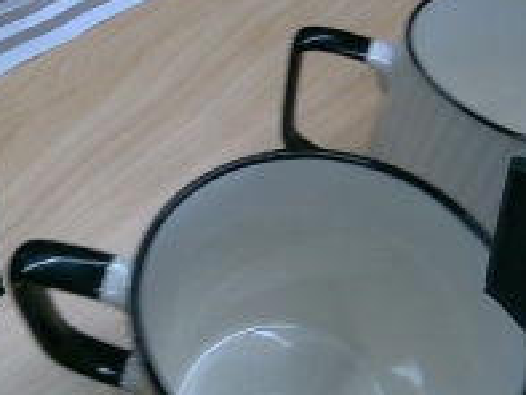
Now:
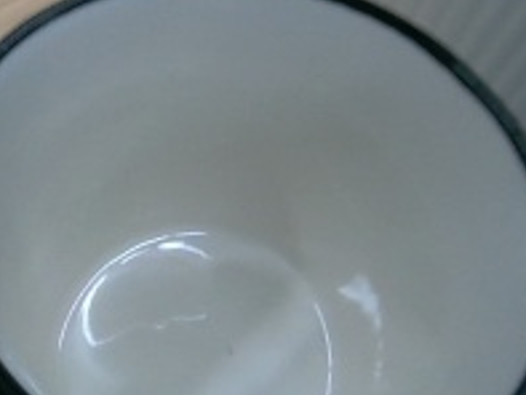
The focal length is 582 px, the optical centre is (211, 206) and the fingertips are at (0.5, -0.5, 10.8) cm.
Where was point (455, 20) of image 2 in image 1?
[464, 170]
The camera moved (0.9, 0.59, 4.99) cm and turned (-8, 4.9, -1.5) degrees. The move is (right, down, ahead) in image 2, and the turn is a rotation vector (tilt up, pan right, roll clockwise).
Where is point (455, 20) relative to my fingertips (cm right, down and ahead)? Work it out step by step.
Match in image 1: (464, 170)
Lens distortion: small
Without the rotation = (464, 170) rotated by (8, -4.9, 1.5) degrees = (412, 96)
Disparity in y = 96 − 20 = 76 px
Pixels from centre = 96 − 206 = -110 px
Depth = (focal length × move down − pixels from centre × move ahead) / disparity = (582 × 0.59 − (-110) × 4.99) / 76 = (343.38 − (-548.9)) / 76 = 892.28 / 76 = 11.7 cm
Right of the camera = (x − centre x) × depth / focal length = (455 − 211) × 11.7 / 582 = 4.9 cm
Down from the camera = (y − centre y) × depth / focal length = (20 − 206) × 11.7 / 582 = -3.7 cm
Offset = (right, down, depth) − fingertips = (4.9, -3.7, 11.7) − (0.5, -0.5, 10.8) = (4.4, -3.2, 0.9) cm
If I closed now, would that point be between the fingertips? no
